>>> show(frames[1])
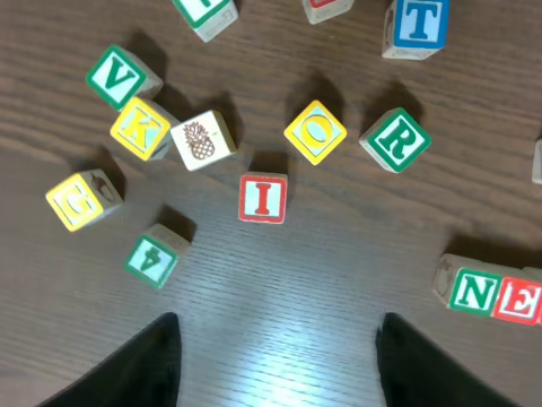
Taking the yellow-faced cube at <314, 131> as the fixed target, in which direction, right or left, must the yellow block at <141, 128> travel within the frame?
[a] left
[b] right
b
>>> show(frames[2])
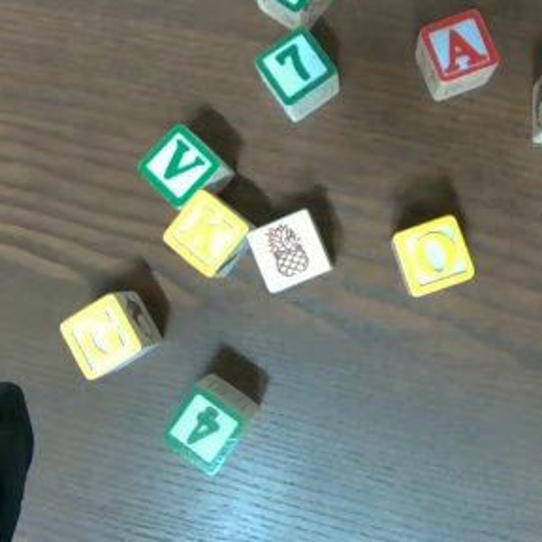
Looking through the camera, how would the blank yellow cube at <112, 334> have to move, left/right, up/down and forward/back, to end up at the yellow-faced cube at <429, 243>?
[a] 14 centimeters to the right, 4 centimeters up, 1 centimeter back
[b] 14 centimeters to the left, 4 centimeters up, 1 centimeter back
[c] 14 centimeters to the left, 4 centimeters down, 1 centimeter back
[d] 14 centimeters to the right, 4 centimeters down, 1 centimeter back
a
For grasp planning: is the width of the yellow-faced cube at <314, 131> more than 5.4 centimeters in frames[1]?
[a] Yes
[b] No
b
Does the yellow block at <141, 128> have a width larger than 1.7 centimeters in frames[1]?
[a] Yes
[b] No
a
